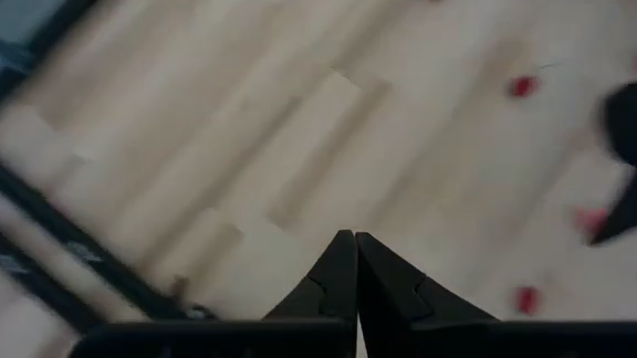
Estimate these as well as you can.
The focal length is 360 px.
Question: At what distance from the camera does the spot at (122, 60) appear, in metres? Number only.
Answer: 0.397

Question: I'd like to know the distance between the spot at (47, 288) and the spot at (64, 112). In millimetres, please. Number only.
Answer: 187

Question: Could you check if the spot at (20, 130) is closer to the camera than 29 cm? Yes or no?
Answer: No.

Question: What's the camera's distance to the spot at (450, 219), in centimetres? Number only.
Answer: 38.5

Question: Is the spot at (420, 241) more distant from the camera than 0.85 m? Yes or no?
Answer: No.

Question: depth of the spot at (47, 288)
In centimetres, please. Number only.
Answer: 35.6

